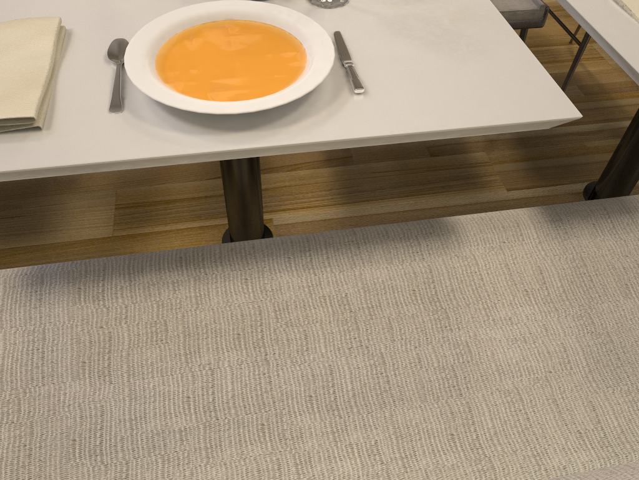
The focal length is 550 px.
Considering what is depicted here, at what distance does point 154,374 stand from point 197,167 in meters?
1.09

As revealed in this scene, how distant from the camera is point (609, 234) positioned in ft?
3.30

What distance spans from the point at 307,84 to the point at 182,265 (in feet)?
1.19

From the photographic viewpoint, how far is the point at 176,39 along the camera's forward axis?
2.94ft

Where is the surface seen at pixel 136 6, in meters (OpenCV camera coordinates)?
(-0.33, -0.38, 1.00)

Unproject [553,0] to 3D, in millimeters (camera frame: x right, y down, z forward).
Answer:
(1147, -1058, 2707)

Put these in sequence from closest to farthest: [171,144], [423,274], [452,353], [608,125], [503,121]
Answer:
[171,144] < [503,121] < [452,353] < [423,274] < [608,125]

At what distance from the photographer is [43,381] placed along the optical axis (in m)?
0.81

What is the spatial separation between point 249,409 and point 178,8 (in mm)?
704

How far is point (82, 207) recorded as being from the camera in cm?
169

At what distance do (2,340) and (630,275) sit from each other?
104 centimetres

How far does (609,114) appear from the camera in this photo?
2096 mm

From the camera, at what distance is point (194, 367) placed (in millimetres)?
839

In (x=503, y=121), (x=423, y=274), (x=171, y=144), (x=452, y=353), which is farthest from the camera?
(x=423, y=274)

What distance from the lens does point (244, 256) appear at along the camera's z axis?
3.06 ft

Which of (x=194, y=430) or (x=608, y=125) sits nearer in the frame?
(x=194, y=430)

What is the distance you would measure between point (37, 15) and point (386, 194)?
1.11m

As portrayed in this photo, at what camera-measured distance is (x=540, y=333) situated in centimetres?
91

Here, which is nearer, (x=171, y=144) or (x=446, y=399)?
(x=171, y=144)

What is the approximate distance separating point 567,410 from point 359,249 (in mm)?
408

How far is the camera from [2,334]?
841 mm

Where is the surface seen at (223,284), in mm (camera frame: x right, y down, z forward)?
(-157, 111, 906)
